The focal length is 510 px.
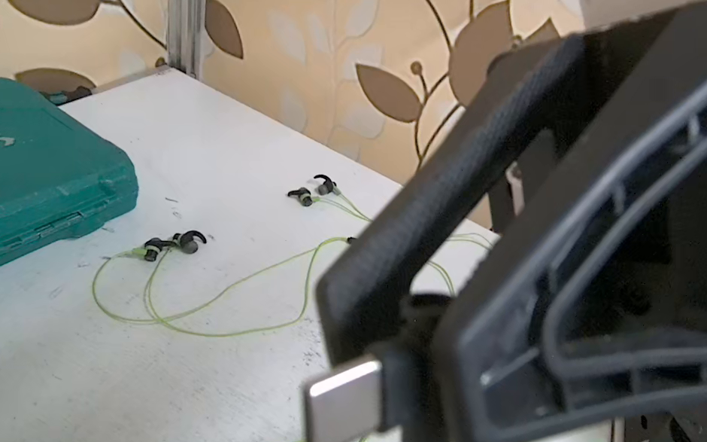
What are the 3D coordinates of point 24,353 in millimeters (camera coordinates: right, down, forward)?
(-237, 92, 409)

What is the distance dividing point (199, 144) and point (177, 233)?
0.552 feet

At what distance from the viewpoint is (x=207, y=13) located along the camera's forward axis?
2.669 feet

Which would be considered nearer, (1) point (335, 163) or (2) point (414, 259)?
(2) point (414, 259)

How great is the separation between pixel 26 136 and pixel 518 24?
0.52 m

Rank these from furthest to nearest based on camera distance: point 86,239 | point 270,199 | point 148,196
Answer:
1. point 270,199
2. point 148,196
3. point 86,239

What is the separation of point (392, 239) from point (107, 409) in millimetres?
372

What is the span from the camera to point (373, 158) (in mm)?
776

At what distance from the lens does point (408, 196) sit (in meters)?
0.09

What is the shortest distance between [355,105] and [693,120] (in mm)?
697

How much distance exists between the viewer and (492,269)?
0.07 meters

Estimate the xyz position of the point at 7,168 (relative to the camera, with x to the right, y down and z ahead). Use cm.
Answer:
(-28.4, -4.0, 47.5)

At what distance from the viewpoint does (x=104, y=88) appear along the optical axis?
736 millimetres

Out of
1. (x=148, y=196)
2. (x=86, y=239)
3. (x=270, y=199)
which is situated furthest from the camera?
(x=270, y=199)

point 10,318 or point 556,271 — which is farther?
point 10,318

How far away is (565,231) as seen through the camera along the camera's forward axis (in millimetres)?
66

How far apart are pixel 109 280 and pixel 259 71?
0.43 metres

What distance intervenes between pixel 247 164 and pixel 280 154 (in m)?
0.05

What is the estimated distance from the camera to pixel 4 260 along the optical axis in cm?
45.8

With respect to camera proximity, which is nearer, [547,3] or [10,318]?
[10,318]

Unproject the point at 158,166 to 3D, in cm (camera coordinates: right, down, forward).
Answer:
(-21.2, -5.6, 60.8)

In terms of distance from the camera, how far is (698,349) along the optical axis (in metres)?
0.08

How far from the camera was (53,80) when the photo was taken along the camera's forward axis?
2.236 feet
